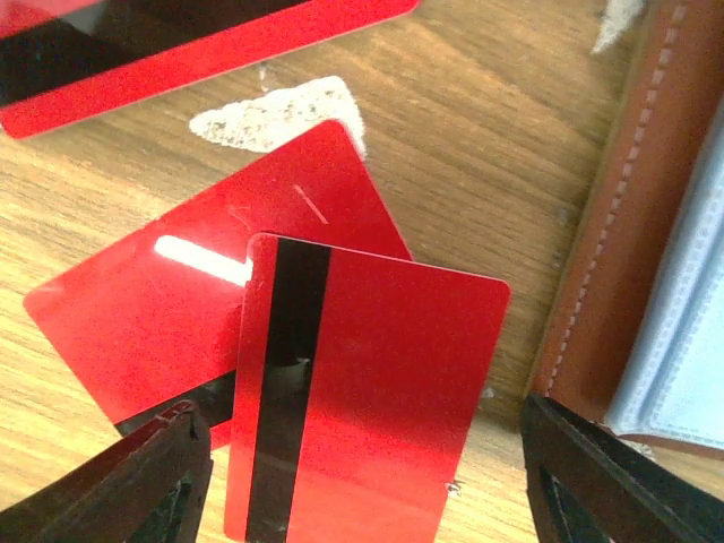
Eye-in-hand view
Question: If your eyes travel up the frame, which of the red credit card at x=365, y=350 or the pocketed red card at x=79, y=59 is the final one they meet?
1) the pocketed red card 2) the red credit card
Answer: 1)

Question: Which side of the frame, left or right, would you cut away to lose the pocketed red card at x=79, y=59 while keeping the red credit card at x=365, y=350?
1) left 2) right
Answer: 1)

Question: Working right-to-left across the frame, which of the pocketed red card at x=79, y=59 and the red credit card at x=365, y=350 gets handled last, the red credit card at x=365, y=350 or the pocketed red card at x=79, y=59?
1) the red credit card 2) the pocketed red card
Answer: 2)

